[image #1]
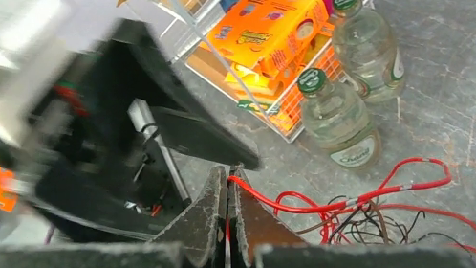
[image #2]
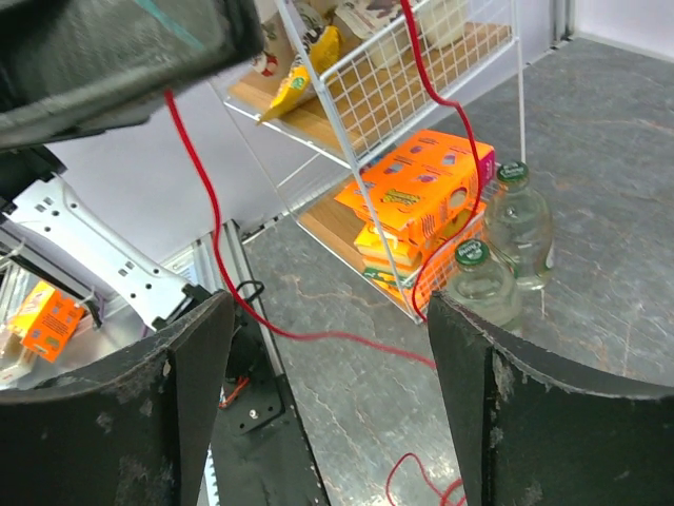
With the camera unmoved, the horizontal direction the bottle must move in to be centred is left.
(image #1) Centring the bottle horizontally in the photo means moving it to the left.
